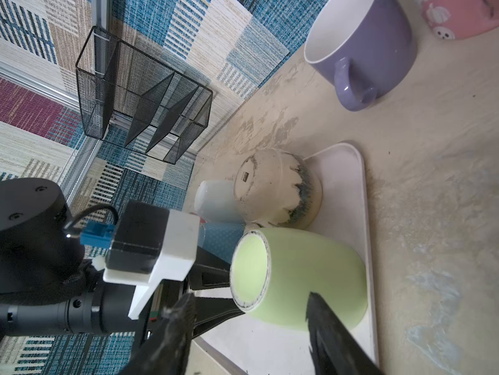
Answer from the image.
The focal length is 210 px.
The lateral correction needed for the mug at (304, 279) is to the right.
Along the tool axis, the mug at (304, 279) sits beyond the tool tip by 5.5 centimeters.
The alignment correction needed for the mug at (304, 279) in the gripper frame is 4.1 centimeters right and 4.6 centimeters down.
